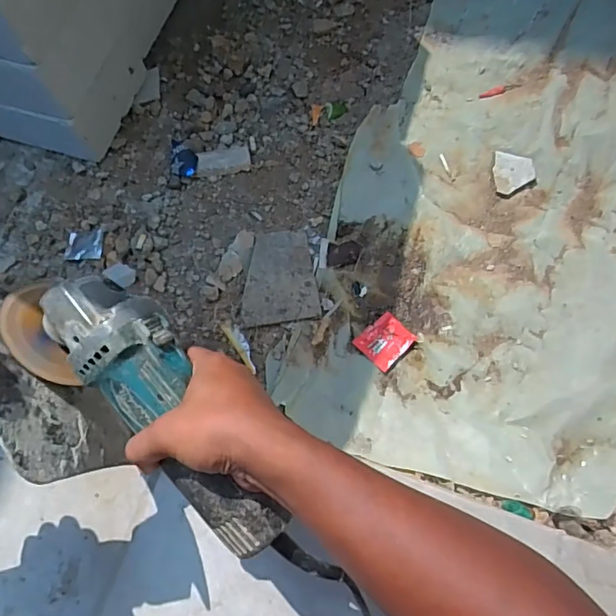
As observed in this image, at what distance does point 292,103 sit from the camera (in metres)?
0.88

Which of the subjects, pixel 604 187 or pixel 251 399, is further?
pixel 604 187

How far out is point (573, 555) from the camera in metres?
0.48

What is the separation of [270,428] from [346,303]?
1.455ft

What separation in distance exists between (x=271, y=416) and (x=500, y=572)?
0.516ft

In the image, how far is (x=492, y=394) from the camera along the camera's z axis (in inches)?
27.55

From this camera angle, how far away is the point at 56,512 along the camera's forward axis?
0.51 metres

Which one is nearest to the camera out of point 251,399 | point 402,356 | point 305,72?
point 251,399

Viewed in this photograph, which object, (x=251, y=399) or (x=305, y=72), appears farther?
(x=305, y=72)

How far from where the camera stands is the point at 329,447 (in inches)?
12.64

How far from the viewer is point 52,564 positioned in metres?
0.50

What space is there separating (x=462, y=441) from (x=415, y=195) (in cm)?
37.3

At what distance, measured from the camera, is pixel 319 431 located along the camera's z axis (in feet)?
2.18

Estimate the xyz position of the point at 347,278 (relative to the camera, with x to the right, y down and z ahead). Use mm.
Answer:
(59, -44, 764)

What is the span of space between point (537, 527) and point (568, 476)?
19.2cm

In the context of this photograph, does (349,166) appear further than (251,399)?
Yes

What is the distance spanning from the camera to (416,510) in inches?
11.70

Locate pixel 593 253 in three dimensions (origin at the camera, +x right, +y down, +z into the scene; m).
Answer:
(0.421, -0.081, 0.744)

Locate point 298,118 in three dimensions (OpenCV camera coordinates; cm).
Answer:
(-1.6, -32.5, 86.5)

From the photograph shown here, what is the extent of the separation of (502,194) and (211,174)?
1.523 feet

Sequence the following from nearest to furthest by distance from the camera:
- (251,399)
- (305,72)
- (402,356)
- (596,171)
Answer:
1. (251,399)
2. (402,356)
3. (596,171)
4. (305,72)

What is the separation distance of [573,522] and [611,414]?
0.15 meters

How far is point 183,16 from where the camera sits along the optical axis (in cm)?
93.6
